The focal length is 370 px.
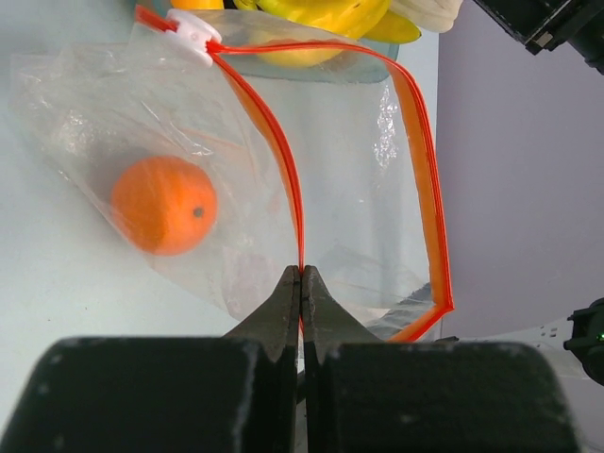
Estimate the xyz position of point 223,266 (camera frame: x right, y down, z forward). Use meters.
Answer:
(-0.082, 0.037, 0.366)

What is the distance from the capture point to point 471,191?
857mm

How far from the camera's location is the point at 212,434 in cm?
3.0

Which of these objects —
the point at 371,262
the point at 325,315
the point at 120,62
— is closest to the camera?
the point at 325,315

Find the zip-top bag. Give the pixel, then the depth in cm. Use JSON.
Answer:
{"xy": [94, 104], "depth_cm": 26.9}

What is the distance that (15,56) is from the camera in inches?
9.18

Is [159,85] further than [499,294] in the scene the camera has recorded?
No

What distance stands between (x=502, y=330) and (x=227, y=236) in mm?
783

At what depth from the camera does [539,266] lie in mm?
799

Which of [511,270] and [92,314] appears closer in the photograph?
[92,314]

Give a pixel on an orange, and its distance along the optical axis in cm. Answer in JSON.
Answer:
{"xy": [163, 205], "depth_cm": 27.3}

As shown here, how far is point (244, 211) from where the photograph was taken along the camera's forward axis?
37.5 centimetres

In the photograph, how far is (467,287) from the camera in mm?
904

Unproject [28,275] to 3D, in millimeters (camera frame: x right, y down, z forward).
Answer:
(-189, 31, 249)

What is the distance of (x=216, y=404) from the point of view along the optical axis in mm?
31

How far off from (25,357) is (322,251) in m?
0.34

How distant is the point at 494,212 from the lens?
0.84 meters

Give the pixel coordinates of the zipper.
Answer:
(283, 160)

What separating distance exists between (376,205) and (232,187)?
1.037 feet

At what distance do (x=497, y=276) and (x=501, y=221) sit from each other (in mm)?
130
